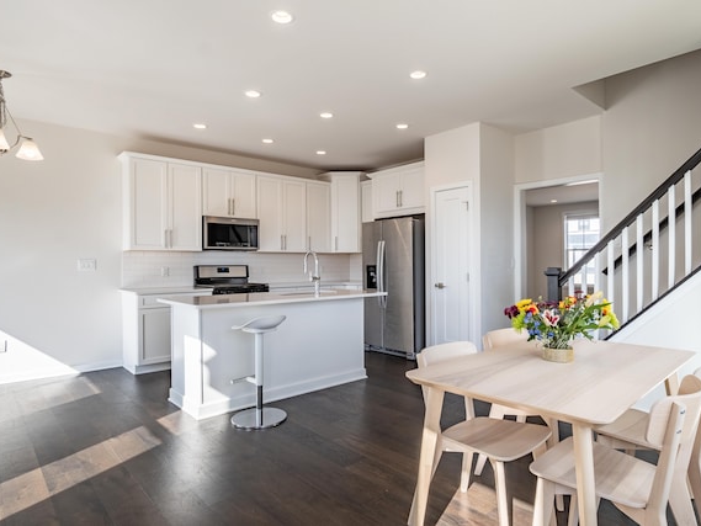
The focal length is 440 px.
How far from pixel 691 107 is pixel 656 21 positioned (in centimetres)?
175

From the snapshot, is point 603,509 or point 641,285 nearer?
point 603,509

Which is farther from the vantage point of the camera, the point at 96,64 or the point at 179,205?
the point at 179,205

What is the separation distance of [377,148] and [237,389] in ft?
11.4

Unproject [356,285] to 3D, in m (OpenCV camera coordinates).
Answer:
(0.10, 0.35, 6.80)

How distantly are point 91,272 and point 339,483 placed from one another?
3.89 m

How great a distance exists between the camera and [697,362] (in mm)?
2885

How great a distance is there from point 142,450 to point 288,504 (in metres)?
1.17

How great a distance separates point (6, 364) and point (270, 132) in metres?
3.52

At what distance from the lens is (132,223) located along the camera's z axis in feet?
15.7

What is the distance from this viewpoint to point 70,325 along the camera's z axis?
4.70 meters

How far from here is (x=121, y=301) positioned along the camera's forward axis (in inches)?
197

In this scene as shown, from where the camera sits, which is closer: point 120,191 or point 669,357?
point 669,357

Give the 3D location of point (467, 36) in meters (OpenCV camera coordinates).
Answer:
(0.76, -1.46, 2.80)

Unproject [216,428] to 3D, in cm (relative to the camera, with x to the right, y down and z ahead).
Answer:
(-94, 116, 310)

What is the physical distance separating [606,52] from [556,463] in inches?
112

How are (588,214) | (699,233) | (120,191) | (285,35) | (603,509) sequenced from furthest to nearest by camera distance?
(588,214), (120,191), (699,233), (285,35), (603,509)

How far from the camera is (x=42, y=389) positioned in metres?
4.09

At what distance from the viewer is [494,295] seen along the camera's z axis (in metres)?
4.73

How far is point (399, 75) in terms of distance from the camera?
134 inches

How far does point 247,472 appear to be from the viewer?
2.46 meters

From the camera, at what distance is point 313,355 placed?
3.98 metres

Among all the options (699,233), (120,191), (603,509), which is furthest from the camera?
(120,191)
